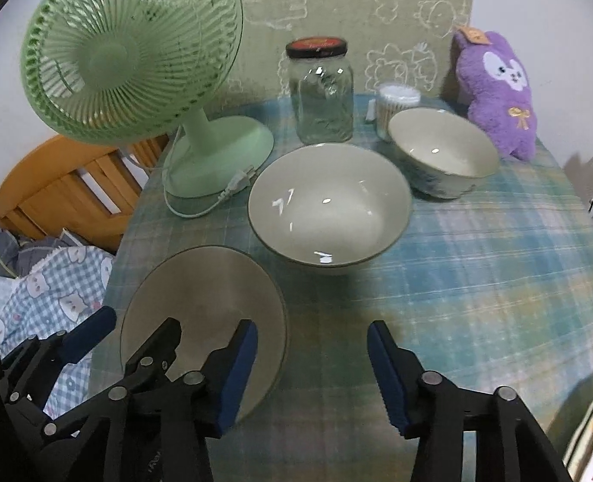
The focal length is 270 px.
The distance from the camera to point 337,134 is 32.7 centimetres.
Of the pair point 526,304 and point 438,52, the one farther out is point 438,52.
From where the picture was taken, point 378,100 is about 29.9 centimetres away.
Seen from the camera, point 484,124 lies at a depth of 28.3 centimetres.
